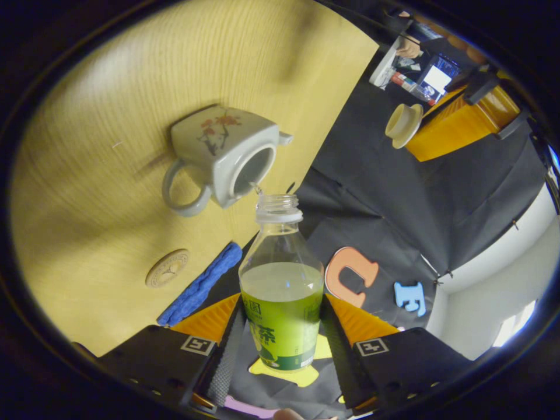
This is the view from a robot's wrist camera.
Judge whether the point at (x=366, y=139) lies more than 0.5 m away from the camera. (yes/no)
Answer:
yes
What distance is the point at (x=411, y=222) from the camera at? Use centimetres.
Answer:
101.5 cm
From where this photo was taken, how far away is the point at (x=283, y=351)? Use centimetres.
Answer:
10.5 cm
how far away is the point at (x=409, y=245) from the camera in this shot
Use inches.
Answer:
44.7 in
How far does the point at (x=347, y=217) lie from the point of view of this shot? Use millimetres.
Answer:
1005 mm
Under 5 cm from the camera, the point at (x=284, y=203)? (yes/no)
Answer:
no
